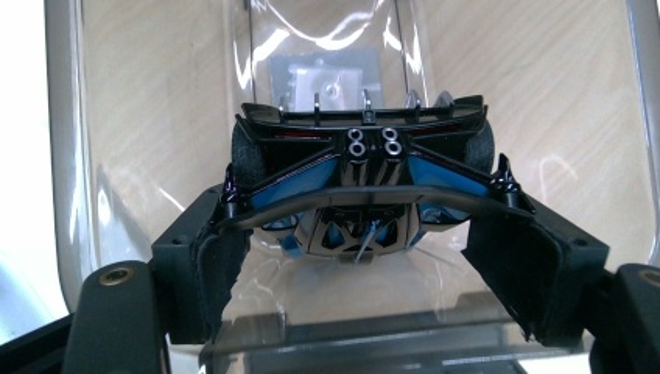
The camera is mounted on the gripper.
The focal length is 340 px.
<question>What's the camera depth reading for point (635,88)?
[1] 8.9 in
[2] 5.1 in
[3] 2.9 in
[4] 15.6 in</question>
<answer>1</answer>
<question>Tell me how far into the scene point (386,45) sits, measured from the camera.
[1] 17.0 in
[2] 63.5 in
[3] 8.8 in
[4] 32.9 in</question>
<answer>3</answer>
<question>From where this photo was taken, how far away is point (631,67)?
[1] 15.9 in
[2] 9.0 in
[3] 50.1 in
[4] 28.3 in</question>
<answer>2</answer>
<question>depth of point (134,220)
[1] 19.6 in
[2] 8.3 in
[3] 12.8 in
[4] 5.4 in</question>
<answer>2</answer>
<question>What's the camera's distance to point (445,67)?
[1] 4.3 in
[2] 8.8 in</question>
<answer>2</answer>
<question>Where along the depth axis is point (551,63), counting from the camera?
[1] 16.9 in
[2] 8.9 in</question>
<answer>2</answer>
